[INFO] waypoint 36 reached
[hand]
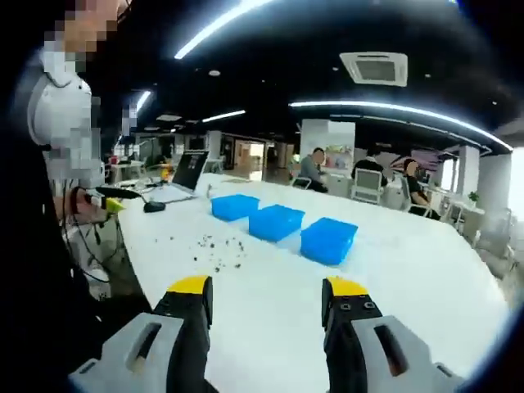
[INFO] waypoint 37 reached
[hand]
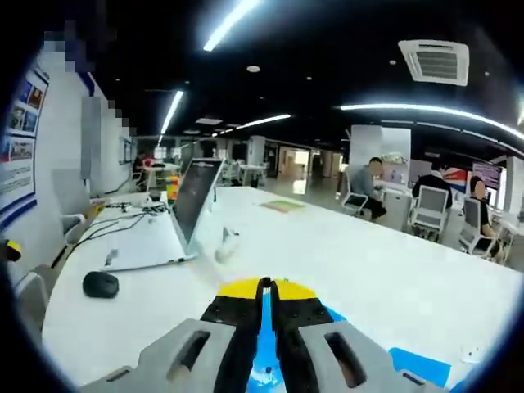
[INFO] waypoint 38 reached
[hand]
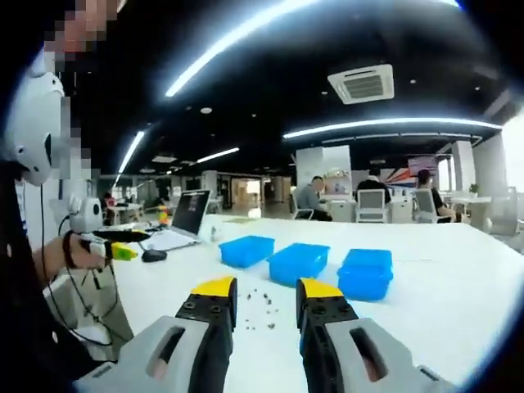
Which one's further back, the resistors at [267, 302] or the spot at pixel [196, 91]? the spot at pixel [196, 91]
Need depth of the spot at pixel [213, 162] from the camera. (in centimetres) 500.4cm
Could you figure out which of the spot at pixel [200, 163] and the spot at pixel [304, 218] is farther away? the spot at pixel [200, 163]
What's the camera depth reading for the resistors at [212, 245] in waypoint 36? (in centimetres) 41.0cm
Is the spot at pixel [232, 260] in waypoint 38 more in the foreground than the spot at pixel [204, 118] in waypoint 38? yes
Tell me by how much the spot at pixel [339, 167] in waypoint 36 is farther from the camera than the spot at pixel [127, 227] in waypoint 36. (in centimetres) 341.7cm
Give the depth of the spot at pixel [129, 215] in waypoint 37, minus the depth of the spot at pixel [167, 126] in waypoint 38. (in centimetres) -277.4cm
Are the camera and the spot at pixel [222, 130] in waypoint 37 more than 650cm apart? no
